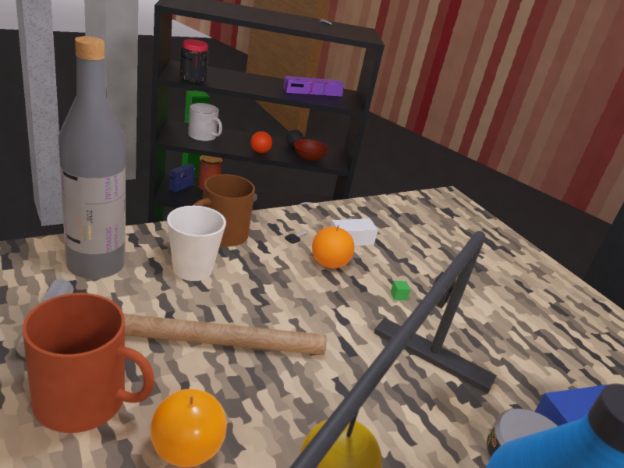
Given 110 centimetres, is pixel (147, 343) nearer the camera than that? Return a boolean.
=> True
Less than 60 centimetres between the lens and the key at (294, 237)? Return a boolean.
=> False
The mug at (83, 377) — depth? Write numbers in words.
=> Fifty-two centimetres.
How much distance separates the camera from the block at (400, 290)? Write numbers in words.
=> Eighty-two centimetres.
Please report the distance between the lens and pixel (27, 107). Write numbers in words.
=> Two hundred twelve centimetres.
